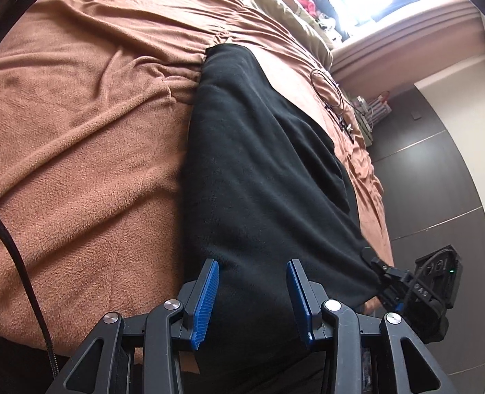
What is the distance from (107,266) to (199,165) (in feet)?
0.311

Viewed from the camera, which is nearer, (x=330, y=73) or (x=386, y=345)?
(x=386, y=345)

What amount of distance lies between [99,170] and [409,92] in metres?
2.335

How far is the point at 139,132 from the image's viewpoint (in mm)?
156

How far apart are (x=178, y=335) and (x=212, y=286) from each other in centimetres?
4.0

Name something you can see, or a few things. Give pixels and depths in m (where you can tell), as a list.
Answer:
- thin black cable (332, 91)
- brown fleece blanket (78, 136): 0.113 m
- dark garment (260, 163): 0.170 m

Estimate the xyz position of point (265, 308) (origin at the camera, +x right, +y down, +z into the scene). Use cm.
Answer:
(1.3, 6.9, 11.7)

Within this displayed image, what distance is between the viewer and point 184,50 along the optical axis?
24.2 cm

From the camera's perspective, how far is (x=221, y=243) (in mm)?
131

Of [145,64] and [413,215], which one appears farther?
[413,215]

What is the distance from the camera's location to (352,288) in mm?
155

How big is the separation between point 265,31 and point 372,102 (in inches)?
60.06

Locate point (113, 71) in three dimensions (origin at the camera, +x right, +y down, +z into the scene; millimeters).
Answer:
(-124, -121, 147)

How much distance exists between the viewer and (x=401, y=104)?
142.8 centimetres

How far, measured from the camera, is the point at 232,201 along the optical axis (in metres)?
0.144

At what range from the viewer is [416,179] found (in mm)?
1234

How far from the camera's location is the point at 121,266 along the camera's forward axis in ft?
0.367

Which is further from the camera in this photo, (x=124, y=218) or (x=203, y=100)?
(x=203, y=100)
